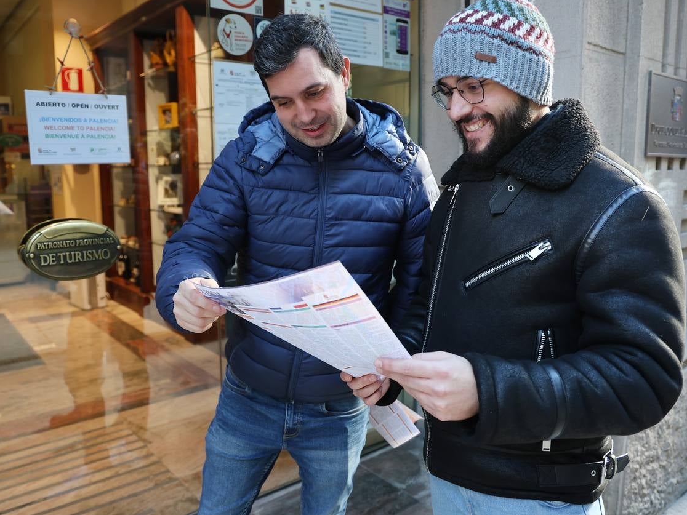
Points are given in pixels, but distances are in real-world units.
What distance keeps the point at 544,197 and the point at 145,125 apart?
2.16m

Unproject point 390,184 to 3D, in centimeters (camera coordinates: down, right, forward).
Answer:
(-21, 14, 161)

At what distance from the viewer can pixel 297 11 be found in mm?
2662

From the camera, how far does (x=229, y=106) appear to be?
2607 mm

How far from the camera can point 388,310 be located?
1.70 m

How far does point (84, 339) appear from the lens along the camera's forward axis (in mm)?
3015

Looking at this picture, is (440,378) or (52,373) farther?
(52,373)

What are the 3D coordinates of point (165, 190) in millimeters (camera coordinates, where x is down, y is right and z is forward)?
(-373, -991, 3095)

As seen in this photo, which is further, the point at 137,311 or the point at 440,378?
the point at 137,311

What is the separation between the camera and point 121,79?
8.38ft

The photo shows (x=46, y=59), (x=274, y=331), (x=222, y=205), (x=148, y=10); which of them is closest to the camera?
(x=274, y=331)

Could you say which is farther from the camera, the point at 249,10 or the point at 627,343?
the point at 249,10

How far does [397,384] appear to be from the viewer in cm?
139

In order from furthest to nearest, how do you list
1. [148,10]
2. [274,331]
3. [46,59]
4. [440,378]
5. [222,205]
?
[148,10] > [46,59] > [222,205] > [274,331] > [440,378]

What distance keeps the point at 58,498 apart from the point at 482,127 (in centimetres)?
268

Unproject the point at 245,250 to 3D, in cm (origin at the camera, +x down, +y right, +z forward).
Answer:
(-2, -29, 165)

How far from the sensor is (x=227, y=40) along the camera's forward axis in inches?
100

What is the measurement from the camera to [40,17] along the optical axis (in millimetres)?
2312

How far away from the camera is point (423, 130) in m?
3.07

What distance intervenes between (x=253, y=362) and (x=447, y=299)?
2.20 ft

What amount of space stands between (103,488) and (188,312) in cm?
204

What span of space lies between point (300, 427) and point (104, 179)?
1527 millimetres

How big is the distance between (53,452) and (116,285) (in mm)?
985
